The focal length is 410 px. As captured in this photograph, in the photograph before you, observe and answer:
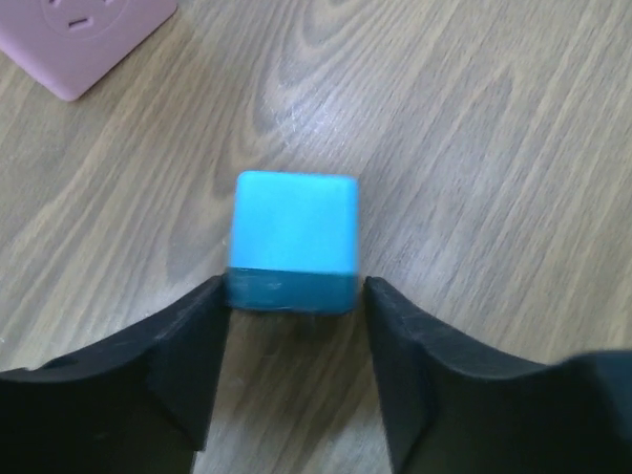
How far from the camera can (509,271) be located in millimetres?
159

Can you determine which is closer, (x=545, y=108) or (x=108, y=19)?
(x=108, y=19)

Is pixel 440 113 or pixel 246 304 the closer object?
pixel 246 304

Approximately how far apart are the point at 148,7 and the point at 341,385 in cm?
15.3

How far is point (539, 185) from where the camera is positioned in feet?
0.53

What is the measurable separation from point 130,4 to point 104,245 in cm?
8.4

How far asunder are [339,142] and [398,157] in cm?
2.4

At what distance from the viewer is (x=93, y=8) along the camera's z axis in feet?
0.41

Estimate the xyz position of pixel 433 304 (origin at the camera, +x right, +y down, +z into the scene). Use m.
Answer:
(0.044, 0.026, 0.156)

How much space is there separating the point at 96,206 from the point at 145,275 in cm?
3.2

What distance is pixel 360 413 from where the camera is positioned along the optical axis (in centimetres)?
15.1

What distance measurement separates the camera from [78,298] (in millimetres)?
148

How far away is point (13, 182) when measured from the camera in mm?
150

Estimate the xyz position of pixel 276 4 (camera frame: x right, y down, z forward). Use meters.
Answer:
(-0.016, -0.092, 0.161)

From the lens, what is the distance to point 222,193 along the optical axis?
154 mm

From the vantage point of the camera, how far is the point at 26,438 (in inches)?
2.03

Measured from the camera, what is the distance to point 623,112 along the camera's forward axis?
16.6 cm

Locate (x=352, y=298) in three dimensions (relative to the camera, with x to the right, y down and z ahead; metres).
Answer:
(0.012, 0.020, 0.133)

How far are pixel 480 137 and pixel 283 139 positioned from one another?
77mm

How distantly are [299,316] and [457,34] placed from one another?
0.421 ft

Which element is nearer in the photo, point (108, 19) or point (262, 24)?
point (108, 19)
